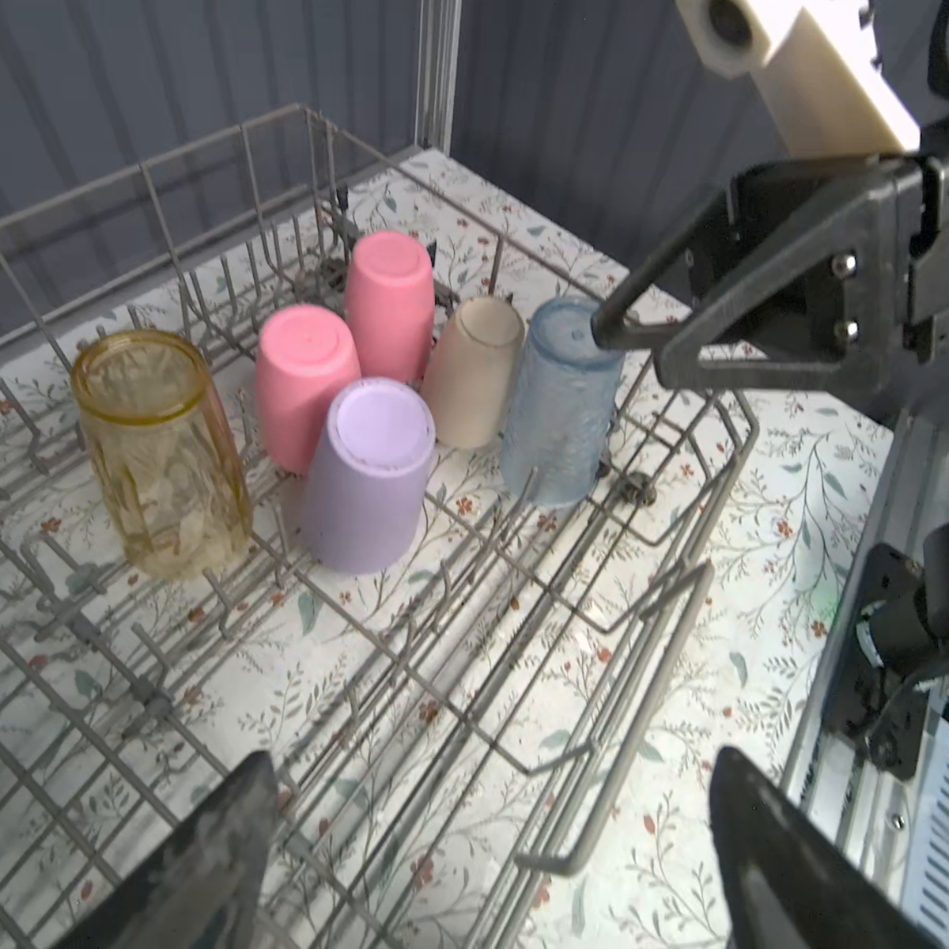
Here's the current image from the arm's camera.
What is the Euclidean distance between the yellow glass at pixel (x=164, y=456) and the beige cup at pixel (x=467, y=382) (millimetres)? 202
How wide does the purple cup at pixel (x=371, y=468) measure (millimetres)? 66
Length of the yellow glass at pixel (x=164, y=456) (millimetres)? 155
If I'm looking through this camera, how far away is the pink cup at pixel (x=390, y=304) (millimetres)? 402
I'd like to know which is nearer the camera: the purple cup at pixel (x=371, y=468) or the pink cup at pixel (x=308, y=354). purple cup
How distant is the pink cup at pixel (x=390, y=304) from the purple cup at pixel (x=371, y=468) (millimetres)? 166
